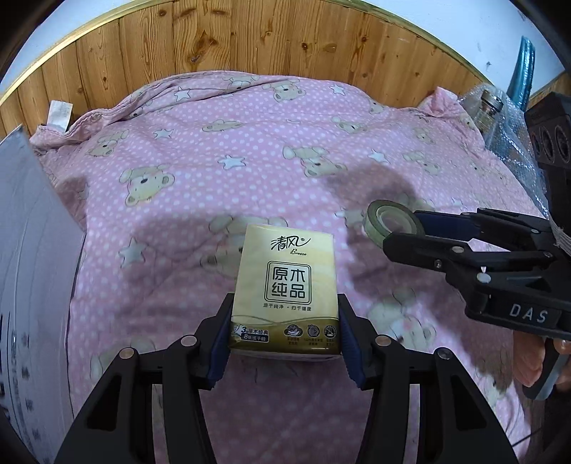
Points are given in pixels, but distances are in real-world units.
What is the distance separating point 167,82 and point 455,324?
0.47 meters

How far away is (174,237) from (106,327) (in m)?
0.09

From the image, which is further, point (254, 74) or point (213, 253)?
point (254, 74)

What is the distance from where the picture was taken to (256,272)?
0.11 metres

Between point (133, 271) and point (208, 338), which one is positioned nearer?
point (208, 338)

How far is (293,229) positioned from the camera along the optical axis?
0.13 meters

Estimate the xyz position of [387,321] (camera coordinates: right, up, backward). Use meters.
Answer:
(0.069, -0.054, -0.129)

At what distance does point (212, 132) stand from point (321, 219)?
0.570 feet

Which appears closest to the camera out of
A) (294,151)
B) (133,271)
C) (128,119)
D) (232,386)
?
(232,386)

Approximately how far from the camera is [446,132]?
14.17 inches

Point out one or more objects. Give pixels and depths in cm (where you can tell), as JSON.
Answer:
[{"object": "grey box", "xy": [32, 268]}, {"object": "pink quilt", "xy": [214, 160], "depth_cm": 20.5}, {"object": "gold tissue pack", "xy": [285, 288], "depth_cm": 10.5}]

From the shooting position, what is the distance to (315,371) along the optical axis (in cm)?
11.0

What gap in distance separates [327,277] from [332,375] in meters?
0.06

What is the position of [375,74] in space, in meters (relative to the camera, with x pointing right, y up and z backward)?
(0.183, 0.341, -0.321)

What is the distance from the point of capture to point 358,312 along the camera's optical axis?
13.2 centimetres

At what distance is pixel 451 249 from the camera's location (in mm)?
87

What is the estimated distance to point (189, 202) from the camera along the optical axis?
17.2cm

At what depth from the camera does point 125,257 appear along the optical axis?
0.14 metres
